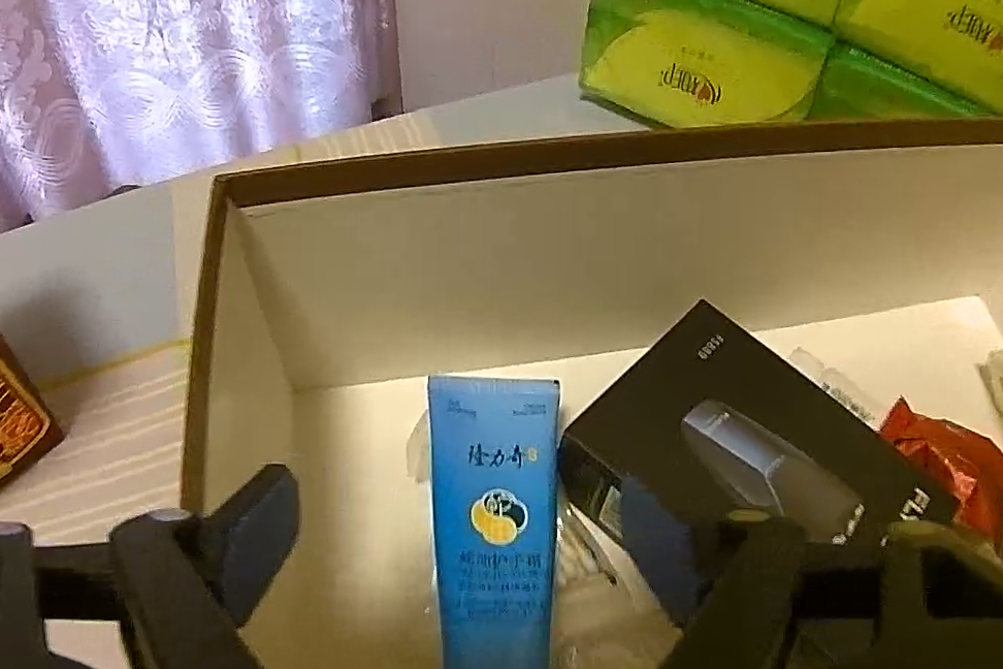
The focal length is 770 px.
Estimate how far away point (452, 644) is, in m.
0.22
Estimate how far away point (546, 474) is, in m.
0.25
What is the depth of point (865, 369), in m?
0.31
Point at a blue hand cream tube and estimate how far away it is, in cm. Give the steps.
Pixel: (493, 432)
Endpoints: (433, 532), (555, 532)
Apparent span = 555 − 433 = 122 px
True span ≈ 3.9 cm
Depth = focal length × true span / apparent span = 770 × 3.9 / 122 = 24.6 cm
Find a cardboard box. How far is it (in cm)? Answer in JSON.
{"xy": [900, 250], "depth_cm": 29.0}
